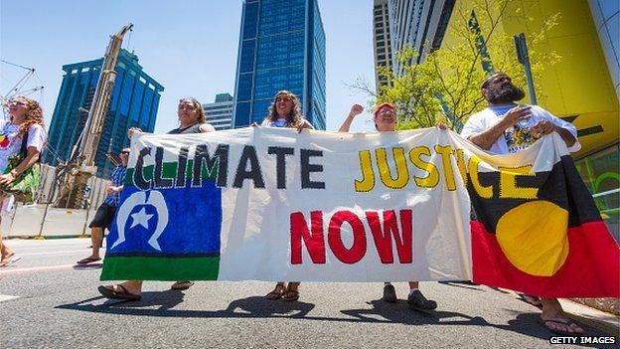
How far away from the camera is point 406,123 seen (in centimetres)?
1491

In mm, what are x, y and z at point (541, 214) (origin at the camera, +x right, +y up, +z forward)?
(1819, -313, 2676)

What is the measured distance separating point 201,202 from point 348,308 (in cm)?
155

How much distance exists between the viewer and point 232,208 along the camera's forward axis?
3.03 m

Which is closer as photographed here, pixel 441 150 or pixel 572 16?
pixel 441 150

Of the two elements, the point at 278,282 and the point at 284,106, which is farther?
the point at 284,106

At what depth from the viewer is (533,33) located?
41.7 feet

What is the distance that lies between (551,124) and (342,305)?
229 cm

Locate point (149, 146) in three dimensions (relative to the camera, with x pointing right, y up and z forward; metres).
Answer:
(-1.56, 0.27, 3.30)

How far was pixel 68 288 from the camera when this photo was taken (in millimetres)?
3037

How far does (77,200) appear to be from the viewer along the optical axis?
858 inches

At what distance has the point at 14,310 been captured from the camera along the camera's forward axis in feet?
7.03

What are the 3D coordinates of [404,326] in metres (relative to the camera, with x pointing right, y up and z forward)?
(0.61, -0.98, 2.19)

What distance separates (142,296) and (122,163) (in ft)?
10.6

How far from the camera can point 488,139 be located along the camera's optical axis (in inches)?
119

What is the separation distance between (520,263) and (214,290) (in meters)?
2.63

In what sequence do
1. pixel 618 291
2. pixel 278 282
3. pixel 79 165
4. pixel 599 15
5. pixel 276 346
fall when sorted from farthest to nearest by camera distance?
pixel 79 165, pixel 599 15, pixel 278 282, pixel 618 291, pixel 276 346

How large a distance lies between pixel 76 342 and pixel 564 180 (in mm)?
3422

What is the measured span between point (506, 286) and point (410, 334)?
1.04 meters

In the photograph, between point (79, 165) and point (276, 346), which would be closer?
point (276, 346)

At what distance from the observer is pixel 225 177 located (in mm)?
3141

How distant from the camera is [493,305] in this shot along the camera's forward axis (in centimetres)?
305

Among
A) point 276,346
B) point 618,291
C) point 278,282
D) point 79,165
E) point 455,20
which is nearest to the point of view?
point 276,346
